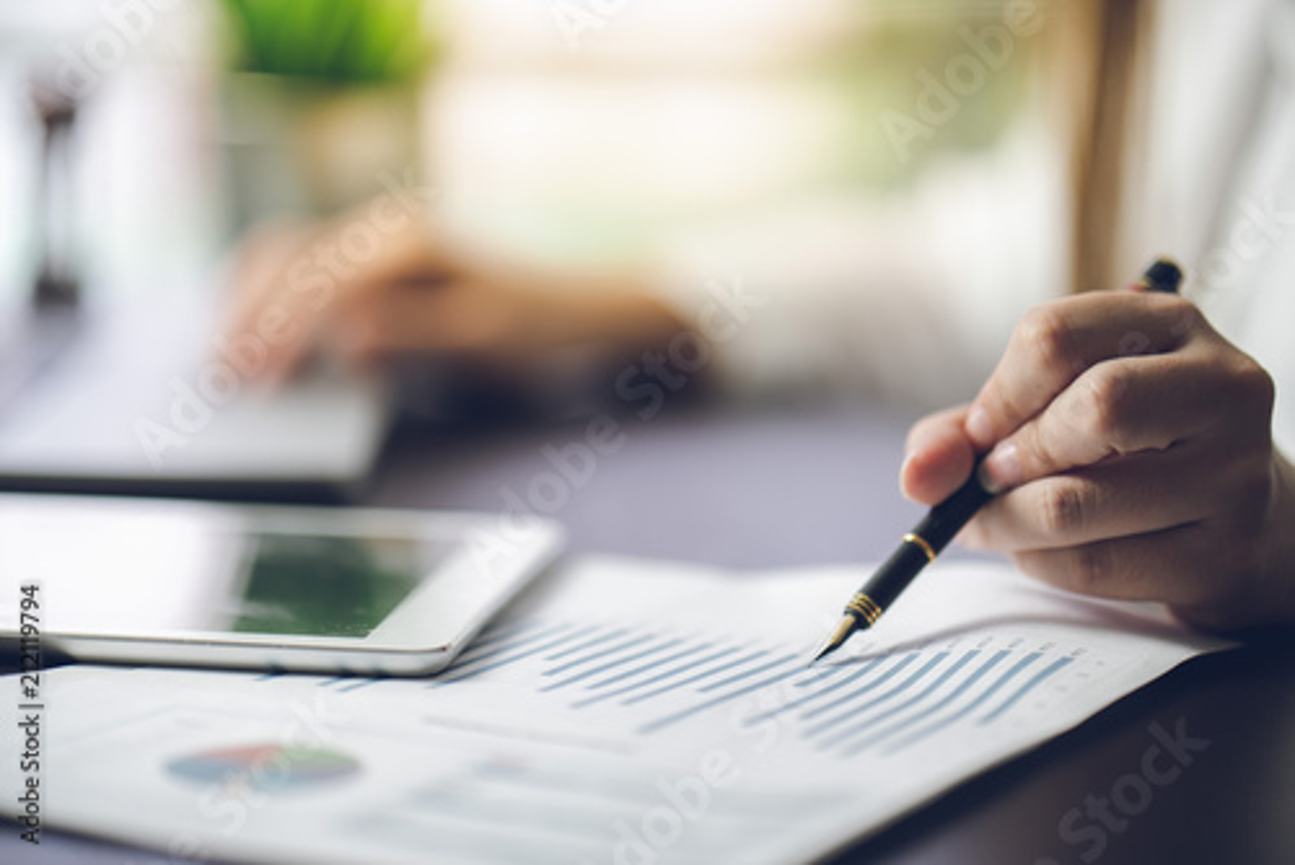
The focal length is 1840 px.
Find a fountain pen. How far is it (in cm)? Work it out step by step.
Position in the image: (941, 519)
Endpoints: (811, 664), (1174, 265)
Apparent size = √((1174 - 811)² + (664 - 265)²) = 539 px
Real size ≈ 12.5 cm
Distance from the camera = focal length · real size / apparent size = 1840 · 12.5 / 539 = 42.7 cm
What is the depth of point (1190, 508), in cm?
41.9
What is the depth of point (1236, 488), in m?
0.42
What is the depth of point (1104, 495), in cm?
41.9
